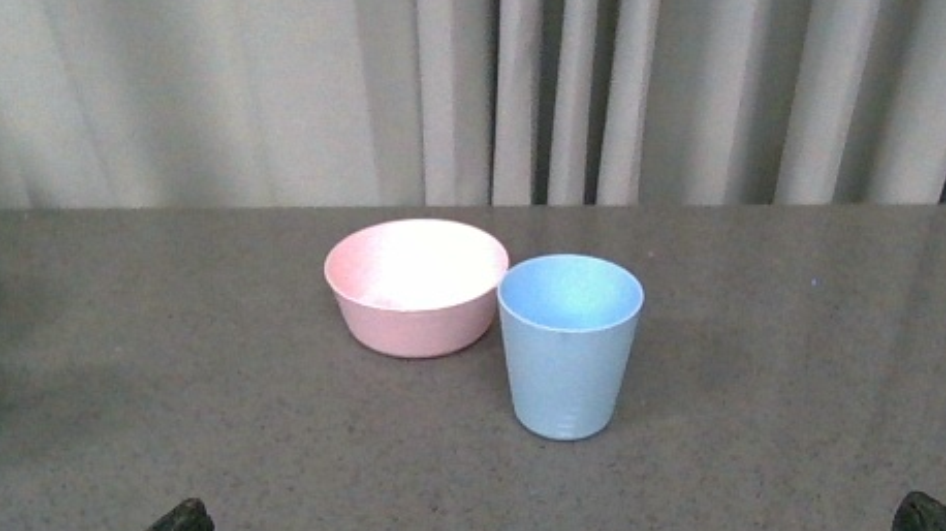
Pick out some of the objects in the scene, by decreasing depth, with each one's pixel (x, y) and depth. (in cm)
- pink bowl: [405, 288]; 59.1 cm
- light blue cup: [569, 321]; 47.8 cm

